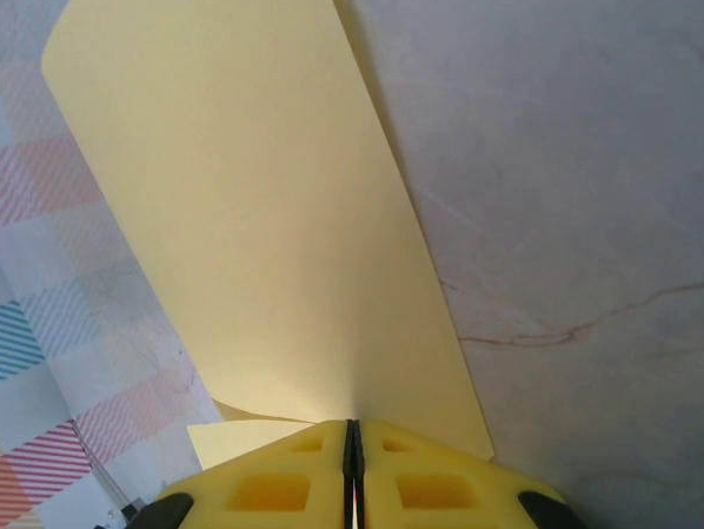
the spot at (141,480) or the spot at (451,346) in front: The spot at (451,346)
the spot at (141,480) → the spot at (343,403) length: 31.3 cm
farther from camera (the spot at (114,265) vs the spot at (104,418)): The spot at (104,418)
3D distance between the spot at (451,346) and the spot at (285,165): 4.0 cm
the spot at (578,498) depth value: 6.1 cm
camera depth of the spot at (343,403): 9.4 cm
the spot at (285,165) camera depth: 7.8 cm
